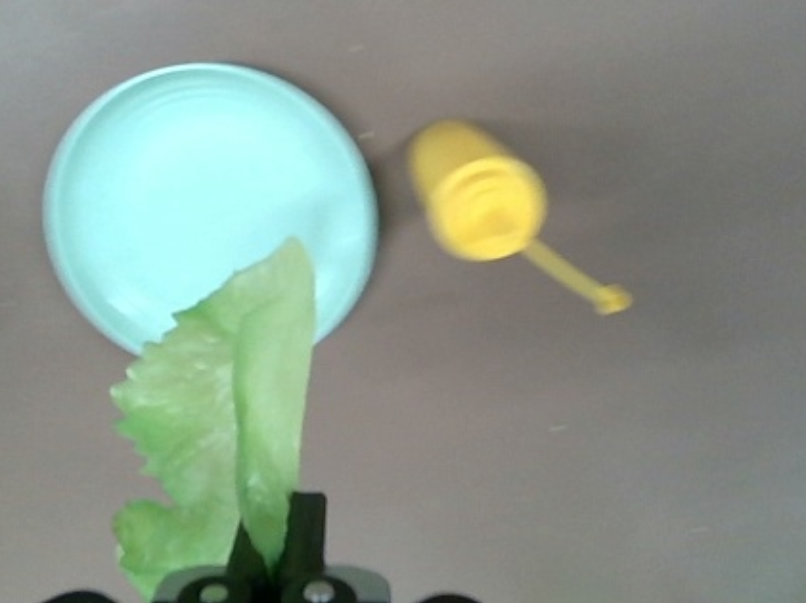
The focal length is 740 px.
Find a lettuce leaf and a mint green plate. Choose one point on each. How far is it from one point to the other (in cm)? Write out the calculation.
Lettuce leaf: pixel (211, 399), depth ≈ 15.5 cm
Mint green plate: pixel (200, 165), depth ≈ 46.3 cm
Difference in the image plane ≈ 11.0 cm
Depth difference = 46.3 - 15.5 = 30.8 cm
Straight-line distance = √(difference in the image plane² + depth difference²) = √(11.0² + 30.8²) = 32.7 cm
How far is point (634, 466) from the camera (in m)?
0.55
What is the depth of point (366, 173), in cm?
47.2
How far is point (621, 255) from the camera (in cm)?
49.2
